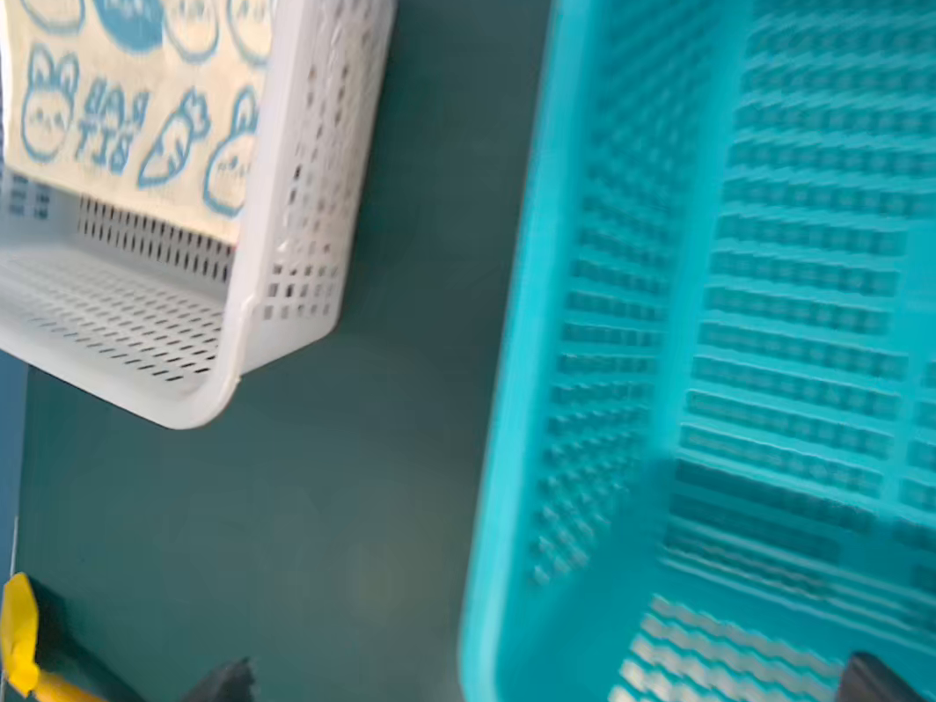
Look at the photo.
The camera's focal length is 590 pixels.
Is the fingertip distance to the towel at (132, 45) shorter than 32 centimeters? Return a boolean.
false
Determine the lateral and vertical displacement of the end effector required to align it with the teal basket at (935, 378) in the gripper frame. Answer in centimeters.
16.5 to the right, then 2.5 down
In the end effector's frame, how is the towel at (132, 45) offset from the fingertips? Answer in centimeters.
23.5 to the left, then 8.7 up, then 33.7 forward
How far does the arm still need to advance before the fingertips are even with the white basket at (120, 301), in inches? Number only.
11.0
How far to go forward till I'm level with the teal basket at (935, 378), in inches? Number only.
5.8
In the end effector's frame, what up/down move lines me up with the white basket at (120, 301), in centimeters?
4.4 down
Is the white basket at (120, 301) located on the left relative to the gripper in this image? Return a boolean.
true
